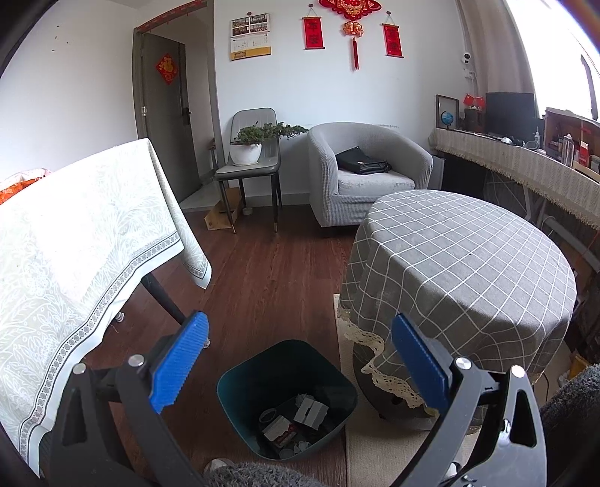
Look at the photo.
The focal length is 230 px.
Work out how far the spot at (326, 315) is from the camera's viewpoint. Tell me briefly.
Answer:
Approximately 885 millimetres.
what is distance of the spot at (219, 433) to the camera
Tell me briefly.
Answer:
Roughly 480 millimetres.
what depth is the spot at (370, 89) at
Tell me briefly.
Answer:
I'd say 1390 millimetres.
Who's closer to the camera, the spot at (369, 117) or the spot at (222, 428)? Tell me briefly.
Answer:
The spot at (222, 428), I think.
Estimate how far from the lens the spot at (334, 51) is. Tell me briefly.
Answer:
Looks like 1244 millimetres.
